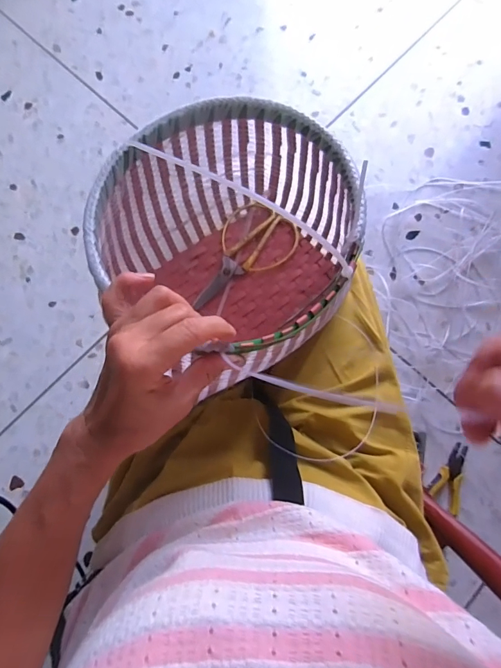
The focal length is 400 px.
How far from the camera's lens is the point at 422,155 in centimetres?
100.6

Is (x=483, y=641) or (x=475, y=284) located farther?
(x=475, y=284)

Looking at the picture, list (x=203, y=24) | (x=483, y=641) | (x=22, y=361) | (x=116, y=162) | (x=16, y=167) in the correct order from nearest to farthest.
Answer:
(x=483, y=641) < (x=116, y=162) < (x=22, y=361) < (x=16, y=167) < (x=203, y=24)

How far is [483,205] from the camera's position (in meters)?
0.96

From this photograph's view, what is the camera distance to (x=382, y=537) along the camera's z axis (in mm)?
376

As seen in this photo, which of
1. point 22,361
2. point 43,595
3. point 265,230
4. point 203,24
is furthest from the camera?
point 203,24

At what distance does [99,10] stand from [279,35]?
1.599 ft

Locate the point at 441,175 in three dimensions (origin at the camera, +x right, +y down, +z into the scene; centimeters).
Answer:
(47.2, -39.3, 98.9)

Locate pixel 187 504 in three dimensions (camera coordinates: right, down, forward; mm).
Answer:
(-58, 156, 366)

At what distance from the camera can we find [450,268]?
0.90m

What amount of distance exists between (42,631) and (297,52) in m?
1.25

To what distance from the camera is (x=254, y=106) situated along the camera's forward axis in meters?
0.37

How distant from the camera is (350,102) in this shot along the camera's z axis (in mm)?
1027

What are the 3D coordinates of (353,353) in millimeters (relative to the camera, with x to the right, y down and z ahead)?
(122, 23, 474)

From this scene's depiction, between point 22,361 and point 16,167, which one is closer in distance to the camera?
point 22,361

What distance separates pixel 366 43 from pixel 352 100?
18.6 centimetres

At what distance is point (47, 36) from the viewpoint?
3.458 feet

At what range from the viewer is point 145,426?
277 millimetres

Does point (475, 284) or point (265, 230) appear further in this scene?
point (475, 284)

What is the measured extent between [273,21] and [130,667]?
133.7 centimetres

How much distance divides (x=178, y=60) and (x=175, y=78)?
0.05 metres

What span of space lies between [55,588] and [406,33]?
4.524 feet

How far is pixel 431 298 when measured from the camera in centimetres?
89.2
